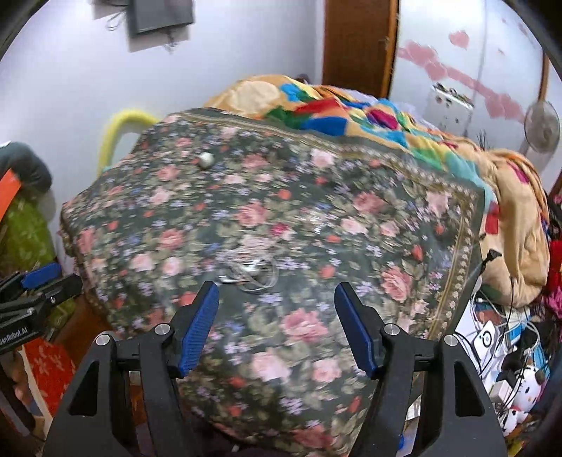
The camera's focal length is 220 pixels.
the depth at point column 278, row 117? 0.577 m
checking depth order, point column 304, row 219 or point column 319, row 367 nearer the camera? point column 319, row 367
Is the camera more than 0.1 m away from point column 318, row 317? yes
